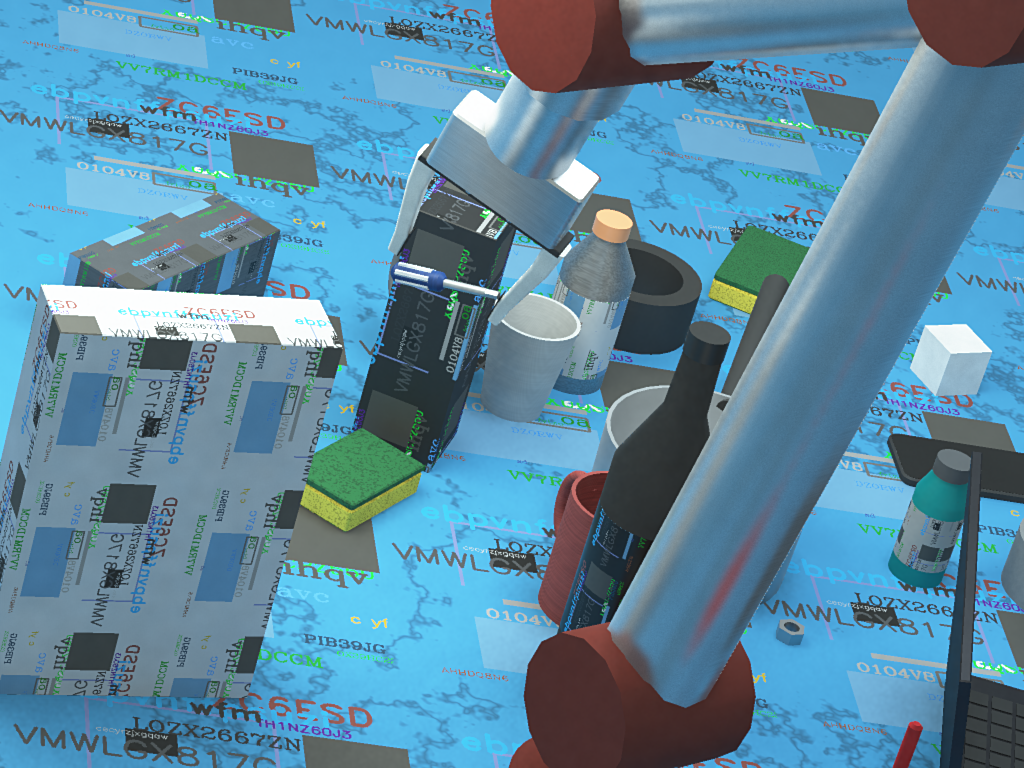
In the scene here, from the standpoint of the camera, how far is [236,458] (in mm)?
2710

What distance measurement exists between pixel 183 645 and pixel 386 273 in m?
0.678

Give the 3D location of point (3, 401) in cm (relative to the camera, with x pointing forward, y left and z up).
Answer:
(307.6, 38.4, -1.3)

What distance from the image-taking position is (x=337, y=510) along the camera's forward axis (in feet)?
9.966

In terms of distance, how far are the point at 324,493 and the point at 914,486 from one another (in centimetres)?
54.3

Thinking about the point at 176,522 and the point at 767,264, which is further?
the point at 767,264

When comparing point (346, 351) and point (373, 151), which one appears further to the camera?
point (373, 151)

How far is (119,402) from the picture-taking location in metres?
2.655

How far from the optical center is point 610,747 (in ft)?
8.824

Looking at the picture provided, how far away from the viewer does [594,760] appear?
270.5 cm

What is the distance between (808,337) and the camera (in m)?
2.514

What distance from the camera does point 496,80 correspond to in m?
3.760

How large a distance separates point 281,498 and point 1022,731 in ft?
2.071

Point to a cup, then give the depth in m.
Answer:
(527,357), 3.203 m

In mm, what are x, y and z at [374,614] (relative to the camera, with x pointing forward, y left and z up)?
(2959, 100, -167)

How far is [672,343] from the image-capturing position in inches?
133.88

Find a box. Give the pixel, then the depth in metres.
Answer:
(434, 327), 3.086 metres

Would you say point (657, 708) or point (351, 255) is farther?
point (351, 255)

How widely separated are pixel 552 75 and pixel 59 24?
1114mm
